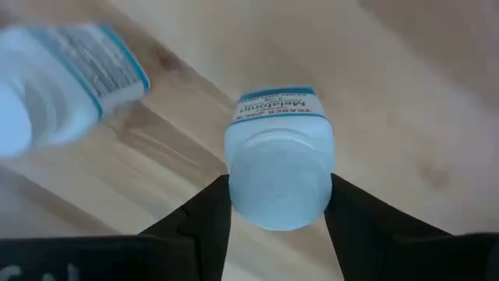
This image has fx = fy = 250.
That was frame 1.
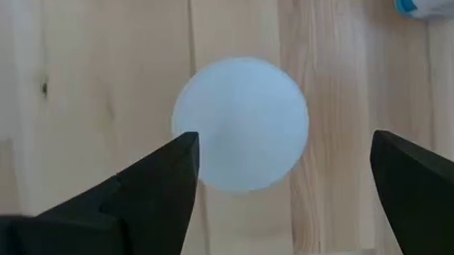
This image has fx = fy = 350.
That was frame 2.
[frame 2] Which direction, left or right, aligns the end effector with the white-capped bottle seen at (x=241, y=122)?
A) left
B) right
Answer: A
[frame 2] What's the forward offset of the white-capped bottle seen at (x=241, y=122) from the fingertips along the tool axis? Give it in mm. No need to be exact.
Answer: 8 mm.
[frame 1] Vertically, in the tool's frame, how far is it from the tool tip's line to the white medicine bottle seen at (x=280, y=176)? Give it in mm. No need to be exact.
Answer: Up by 15 mm.
